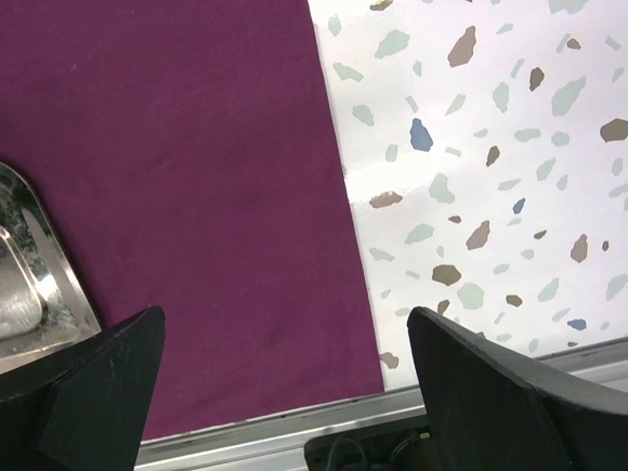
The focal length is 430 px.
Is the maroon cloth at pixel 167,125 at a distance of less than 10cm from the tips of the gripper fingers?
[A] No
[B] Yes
A
